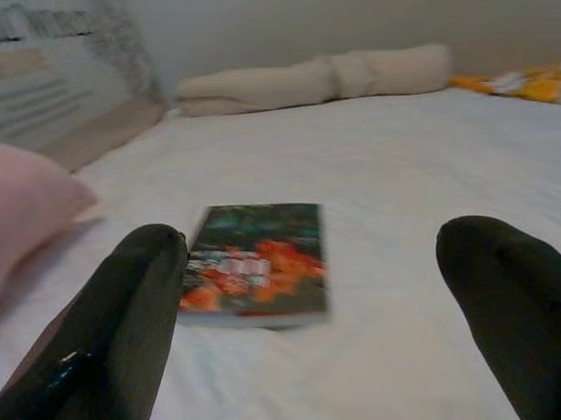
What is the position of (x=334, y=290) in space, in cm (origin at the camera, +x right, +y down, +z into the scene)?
(4.8, 7.3, 35.2)

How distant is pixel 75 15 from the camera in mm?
983

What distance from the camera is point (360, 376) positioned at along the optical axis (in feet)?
0.89

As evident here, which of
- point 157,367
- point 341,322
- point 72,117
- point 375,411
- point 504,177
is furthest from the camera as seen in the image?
point 72,117

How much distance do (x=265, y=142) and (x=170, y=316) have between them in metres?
0.78

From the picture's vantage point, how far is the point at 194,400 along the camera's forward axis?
264 mm

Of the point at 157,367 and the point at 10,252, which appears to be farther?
the point at 10,252

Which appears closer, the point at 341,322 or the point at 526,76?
the point at 341,322

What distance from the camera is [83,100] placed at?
3.088 feet

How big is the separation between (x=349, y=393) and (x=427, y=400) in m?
0.05

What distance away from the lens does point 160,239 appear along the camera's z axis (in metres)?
0.09

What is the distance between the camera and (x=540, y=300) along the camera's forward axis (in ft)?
0.22

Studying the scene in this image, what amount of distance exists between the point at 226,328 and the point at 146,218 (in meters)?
0.27

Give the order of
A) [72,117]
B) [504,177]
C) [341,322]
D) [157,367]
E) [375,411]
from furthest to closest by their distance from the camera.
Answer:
1. [72,117]
2. [504,177]
3. [341,322]
4. [375,411]
5. [157,367]

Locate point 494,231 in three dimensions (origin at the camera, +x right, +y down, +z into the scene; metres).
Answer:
(0.046, 0.005, 0.085)

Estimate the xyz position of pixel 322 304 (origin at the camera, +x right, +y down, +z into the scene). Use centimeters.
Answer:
(3.5, 8.0, 33.1)

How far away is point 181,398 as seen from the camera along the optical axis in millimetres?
266

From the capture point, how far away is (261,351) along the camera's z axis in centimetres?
29.7

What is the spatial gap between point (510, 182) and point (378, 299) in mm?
319

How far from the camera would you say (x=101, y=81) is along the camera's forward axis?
1.03m

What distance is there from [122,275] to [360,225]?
1.331ft

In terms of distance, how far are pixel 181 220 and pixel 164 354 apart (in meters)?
0.44
